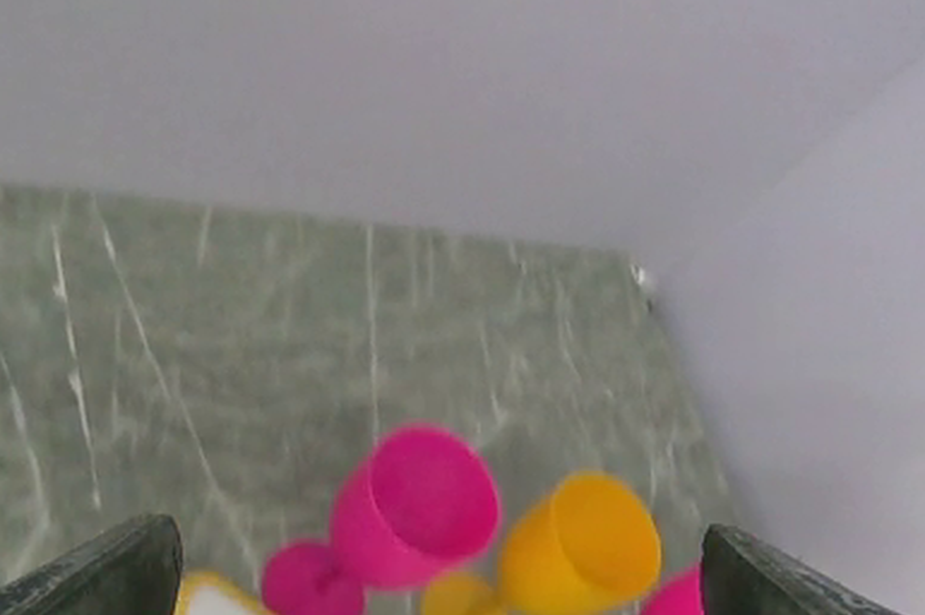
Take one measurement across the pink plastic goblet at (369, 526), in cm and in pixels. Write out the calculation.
Real size ≈ 6.8 cm
Edges: (337, 497), (428, 580)
Size in pixels = sqrt((428 - 337)^2 + (580 - 497)^2) = 123 px
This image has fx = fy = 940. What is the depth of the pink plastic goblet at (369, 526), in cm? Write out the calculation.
Distance from the camera = focal length * real size / size in pixels = 940 * 6.8 / 123 = 52.0 cm
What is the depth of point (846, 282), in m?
0.868
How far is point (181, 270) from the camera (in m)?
0.706
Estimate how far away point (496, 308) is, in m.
0.872
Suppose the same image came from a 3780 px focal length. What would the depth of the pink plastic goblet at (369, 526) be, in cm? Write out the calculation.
Distance from the camera = focal length * real size / size in pixels = 3780 * 6.8 / 123 = 209.0 cm
